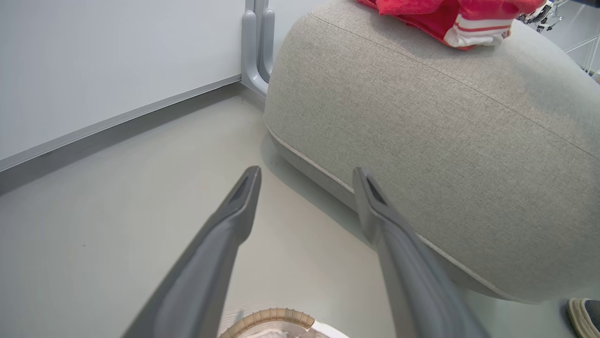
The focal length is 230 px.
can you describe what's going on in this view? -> two grey gripper fingers reach out over a smooth pale floor, with a big rounded grey fabric seat on the right and some red and white cloth on top of it. a white panel with a grey metal frame stands on the left. the rim of something round and tan pokes in at the bottom edge.
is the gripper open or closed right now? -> it's open
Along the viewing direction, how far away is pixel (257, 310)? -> ~33.6 centimetres
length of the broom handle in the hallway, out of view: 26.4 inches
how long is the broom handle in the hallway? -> the broom handle is 26.4 inches long.
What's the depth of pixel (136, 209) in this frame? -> ~39.5 centimetres
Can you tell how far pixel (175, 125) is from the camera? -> ~54.9 centimetres
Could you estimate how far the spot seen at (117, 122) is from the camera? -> ~43.4 centimetres
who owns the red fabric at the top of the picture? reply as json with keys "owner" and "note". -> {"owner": null, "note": "can't tell who owns it from the photo"}
